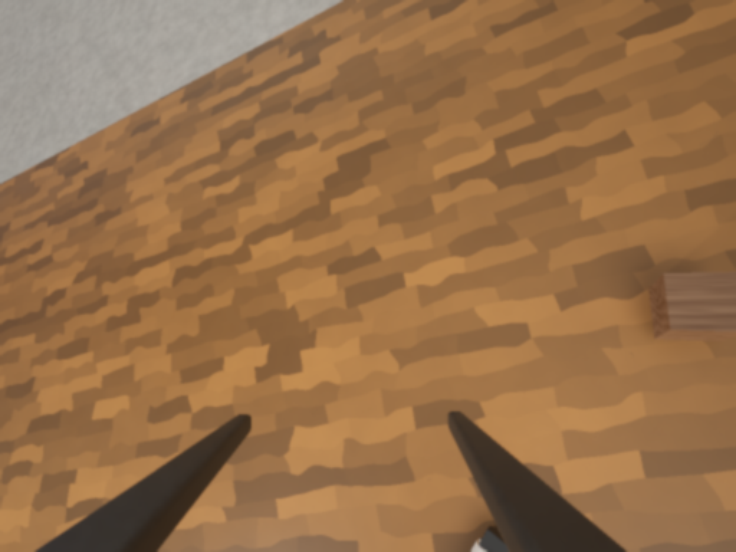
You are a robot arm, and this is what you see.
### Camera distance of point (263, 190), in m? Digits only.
0.416

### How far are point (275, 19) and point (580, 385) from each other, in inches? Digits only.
77.1

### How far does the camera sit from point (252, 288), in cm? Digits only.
38.2

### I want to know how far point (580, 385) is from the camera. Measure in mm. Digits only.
254

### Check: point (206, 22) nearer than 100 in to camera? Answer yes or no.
yes

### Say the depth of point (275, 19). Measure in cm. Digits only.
170.6

